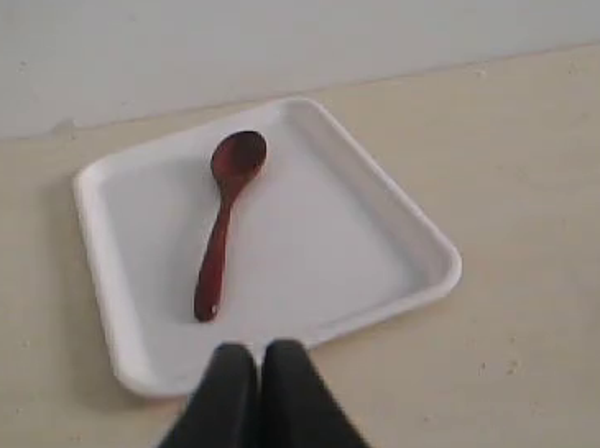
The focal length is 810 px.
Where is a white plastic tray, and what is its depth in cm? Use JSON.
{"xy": [334, 255], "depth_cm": 48.4}
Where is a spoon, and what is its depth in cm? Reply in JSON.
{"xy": [239, 156], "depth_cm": 58.4}
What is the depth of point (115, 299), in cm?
48.0
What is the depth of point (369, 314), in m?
0.429
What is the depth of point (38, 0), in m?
0.620
